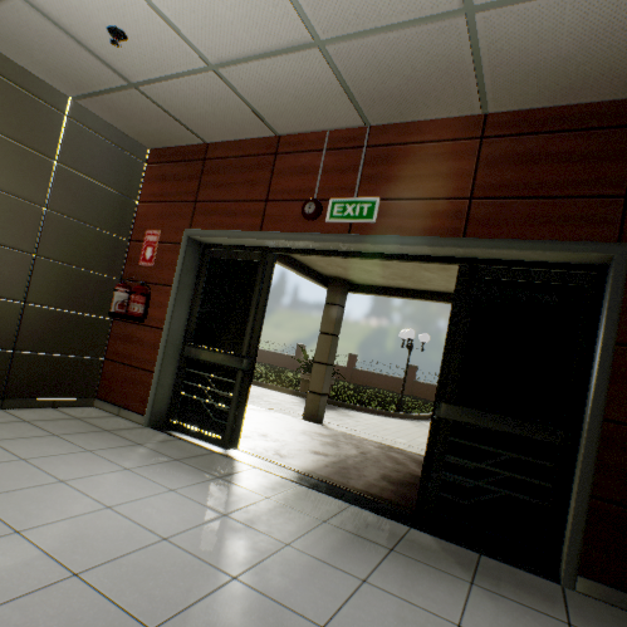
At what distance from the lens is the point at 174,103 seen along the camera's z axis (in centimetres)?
407

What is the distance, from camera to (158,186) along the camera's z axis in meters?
5.06

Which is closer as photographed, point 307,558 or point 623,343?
point 307,558

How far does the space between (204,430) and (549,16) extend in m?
4.42

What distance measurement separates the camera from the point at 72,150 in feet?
14.6

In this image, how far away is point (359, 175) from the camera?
12.3 ft

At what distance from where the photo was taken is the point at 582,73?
269cm

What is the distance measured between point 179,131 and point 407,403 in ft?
55.8

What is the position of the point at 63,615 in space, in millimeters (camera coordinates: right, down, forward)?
(-957, 1159, 1491)

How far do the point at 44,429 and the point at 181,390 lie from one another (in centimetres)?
136

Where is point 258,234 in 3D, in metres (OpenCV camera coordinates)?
(-0.56, -0.79, 4.16)

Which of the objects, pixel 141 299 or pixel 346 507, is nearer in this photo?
pixel 346 507

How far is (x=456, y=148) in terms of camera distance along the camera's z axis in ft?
11.0

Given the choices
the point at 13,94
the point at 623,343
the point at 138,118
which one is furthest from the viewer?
the point at 138,118

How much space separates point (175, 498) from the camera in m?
2.72

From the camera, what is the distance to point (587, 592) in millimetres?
2401

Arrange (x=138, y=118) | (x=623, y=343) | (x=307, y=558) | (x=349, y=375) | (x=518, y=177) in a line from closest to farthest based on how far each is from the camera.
(x=307, y=558) → (x=623, y=343) → (x=518, y=177) → (x=138, y=118) → (x=349, y=375)

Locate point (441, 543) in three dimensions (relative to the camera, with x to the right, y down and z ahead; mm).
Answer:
(922, 1656, 2783)

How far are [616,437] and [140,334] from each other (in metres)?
4.62

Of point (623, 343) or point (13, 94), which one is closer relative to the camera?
point (623, 343)

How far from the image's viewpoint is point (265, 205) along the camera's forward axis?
4206mm

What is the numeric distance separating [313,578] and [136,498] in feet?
4.31

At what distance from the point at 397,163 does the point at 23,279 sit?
3855mm
